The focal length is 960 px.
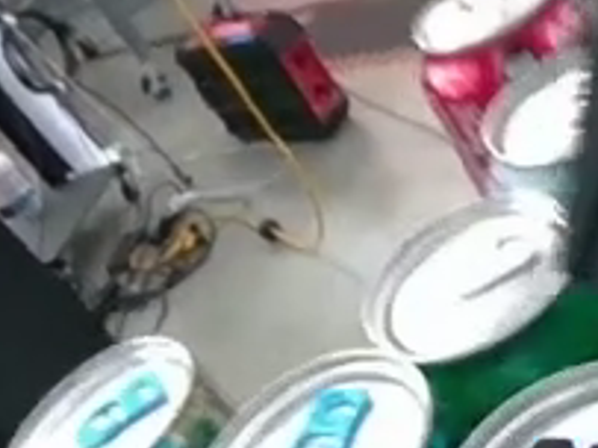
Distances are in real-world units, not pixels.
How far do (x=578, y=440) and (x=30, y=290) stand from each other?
2534 mm

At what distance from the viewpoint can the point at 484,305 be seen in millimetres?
199

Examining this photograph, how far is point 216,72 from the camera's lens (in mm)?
3278

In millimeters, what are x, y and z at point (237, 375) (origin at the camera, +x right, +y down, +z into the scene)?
(-141, 372, 2378)

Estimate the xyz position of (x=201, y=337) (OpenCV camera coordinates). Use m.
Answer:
(-0.244, 0.305, 2.615)

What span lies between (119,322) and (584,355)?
2798 mm

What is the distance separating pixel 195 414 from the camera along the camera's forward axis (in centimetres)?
21.8

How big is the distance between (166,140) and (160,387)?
3.645m

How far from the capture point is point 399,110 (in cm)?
297.9

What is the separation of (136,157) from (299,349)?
5.561 feet

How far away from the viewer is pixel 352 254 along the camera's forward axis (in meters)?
2.502

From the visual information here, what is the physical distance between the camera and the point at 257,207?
302.0cm

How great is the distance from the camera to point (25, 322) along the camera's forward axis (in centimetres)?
247.9

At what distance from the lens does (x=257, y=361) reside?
238.1 centimetres

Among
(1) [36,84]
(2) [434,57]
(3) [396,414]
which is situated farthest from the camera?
(1) [36,84]

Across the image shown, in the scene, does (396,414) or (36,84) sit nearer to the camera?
(396,414)

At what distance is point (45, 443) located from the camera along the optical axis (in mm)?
232

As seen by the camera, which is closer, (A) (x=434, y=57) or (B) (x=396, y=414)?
(B) (x=396, y=414)

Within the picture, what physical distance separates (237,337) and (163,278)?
1.810 ft

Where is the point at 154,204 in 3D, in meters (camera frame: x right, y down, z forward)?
(-0.473, -0.057, 3.472)

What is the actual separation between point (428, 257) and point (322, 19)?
12.417 feet

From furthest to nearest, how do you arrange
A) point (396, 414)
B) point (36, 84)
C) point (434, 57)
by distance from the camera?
point (36, 84), point (434, 57), point (396, 414)
